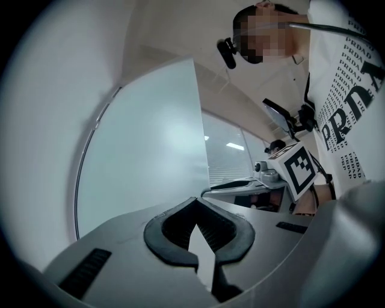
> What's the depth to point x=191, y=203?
The z-distance from the camera to point x=191, y=203 is 3.5 in.
